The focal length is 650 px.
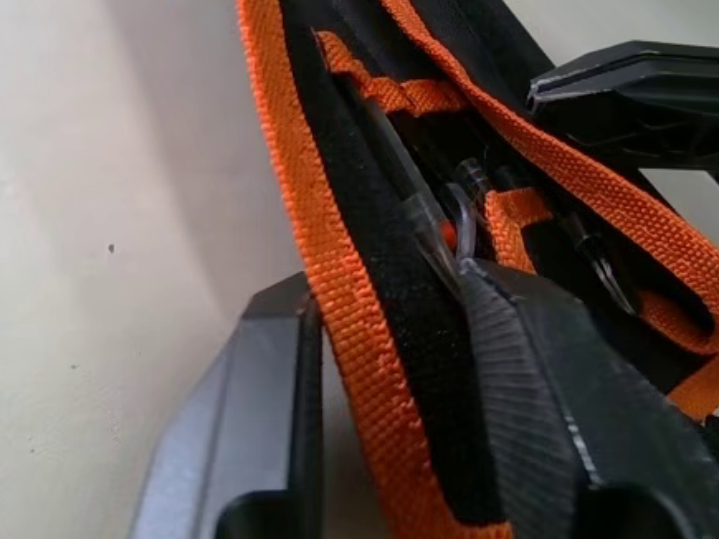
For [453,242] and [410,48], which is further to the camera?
[410,48]

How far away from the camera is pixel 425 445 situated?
0.094 metres

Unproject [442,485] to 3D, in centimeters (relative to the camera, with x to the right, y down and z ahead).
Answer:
(1.2, 3.0, 9.5)

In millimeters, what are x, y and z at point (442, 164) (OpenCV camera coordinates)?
(20, -25, 155)

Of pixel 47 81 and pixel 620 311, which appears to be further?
pixel 620 311

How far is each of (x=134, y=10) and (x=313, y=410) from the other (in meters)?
0.112

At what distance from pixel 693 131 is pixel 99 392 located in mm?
153

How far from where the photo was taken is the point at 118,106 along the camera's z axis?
12.5 cm

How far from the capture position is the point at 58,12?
0.427 feet

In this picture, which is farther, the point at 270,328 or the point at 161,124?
the point at 161,124

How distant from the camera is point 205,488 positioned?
0.062 metres

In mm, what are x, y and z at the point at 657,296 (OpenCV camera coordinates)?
(74, 7, 164)

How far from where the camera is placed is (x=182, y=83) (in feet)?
0.451

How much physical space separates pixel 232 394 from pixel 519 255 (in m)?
0.087

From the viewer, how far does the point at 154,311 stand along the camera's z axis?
4.15 inches

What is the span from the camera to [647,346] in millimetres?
157

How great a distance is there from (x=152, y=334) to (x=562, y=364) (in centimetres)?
6.4

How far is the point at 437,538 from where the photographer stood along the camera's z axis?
3.62 inches

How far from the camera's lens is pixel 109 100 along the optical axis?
12.5 cm

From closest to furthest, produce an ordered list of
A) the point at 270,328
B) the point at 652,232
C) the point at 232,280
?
the point at 270,328 < the point at 232,280 < the point at 652,232

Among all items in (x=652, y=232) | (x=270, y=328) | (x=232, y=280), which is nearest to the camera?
(x=270, y=328)

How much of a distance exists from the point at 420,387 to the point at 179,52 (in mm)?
94
